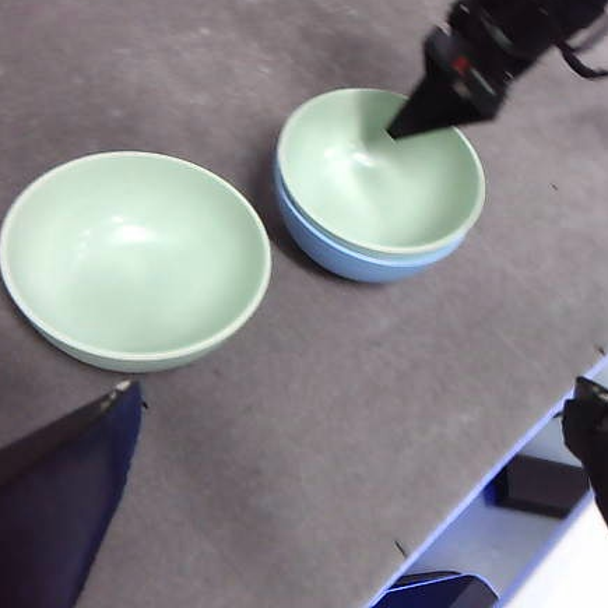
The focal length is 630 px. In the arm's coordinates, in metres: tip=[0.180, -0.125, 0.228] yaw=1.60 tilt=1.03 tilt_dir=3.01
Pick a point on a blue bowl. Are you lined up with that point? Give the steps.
Blue bowl: at (319, 238)
Going straight down, the gripper lands at: (236, 606)
Offset right in the picture ≈ 0.023 m
Offset up in the picture ≈ 0.195 m
Picture right, in the arm's axes = (cos(yaw), sin(yaw)) = (cos(1.60), sin(1.60)) = (-0.029, 1.000)
Picture up, in the arm's axes = (-sin(yaw), cos(yaw)) = (-1.000, -0.029)
Move = offset right × picture right + offset up × picture up = 0.023 × (-0.029, 1.000) + 0.195 × (-1.000, -0.029) = (-0.196, 0.017) m
Target = tip + move = (0.180, -0.125) + (-0.196, 0.017) = (-0.016, -0.108) m
Length of the move = √((-0.196)² + 0.017²) = 0.197 m
Lined up (within 0.02 m)? 0.197 ≥ 0.02, so no
